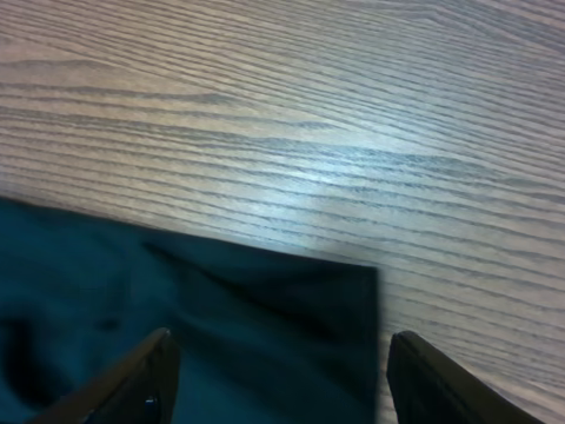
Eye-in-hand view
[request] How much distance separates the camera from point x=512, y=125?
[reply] Approx. 0.236 meters.
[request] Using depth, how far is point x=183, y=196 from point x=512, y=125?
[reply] Approx. 0.218 meters.
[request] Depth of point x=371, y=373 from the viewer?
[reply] Approx. 0.247 meters.
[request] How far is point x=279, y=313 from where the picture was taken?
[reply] Approx. 0.255 meters.
